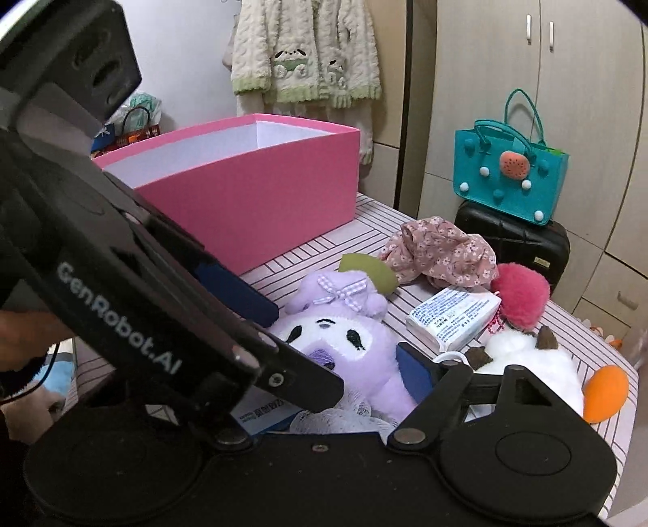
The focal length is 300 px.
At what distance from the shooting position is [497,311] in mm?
222

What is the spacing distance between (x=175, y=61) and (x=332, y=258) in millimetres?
1441

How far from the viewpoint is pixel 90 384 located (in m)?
0.167

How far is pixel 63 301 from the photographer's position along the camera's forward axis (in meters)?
0.046

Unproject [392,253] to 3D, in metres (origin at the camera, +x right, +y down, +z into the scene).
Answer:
(0.062, -0.024, 0.250)

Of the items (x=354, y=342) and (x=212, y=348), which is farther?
(x=354, y=342)

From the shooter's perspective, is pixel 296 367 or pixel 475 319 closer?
pixel 296 367

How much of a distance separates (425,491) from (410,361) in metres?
0.084

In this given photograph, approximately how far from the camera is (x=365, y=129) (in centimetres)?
114.7

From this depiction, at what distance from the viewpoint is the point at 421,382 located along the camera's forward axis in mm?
112

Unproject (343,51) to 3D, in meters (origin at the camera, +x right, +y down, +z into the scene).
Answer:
(0.091, -0.846, 0.871)

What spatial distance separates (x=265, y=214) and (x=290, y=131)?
0.558 feet

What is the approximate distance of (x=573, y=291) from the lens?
0.756m

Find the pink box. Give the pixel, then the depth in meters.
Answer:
[259,194], 0.248 meters

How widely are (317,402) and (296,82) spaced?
1.015 m

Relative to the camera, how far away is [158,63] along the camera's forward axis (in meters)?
0.983

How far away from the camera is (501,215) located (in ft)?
2.268
